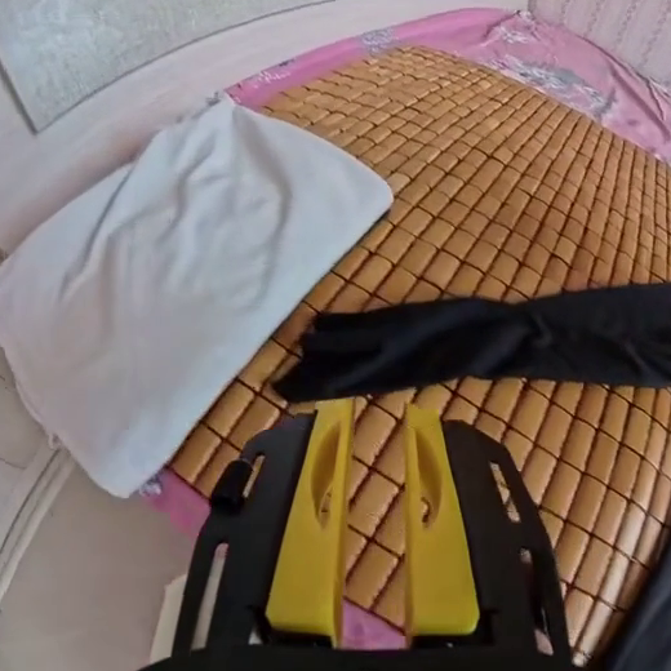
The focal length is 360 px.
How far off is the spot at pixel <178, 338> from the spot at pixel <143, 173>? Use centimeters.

22.3 cm

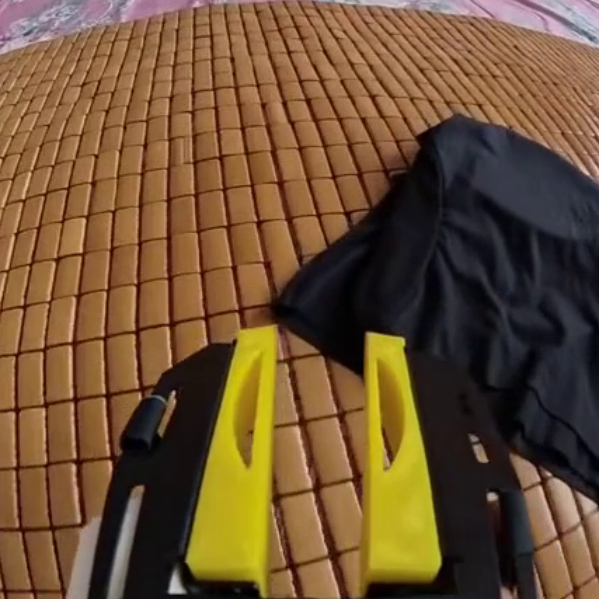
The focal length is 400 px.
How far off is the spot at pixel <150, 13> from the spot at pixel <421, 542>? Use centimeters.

81.7 cm

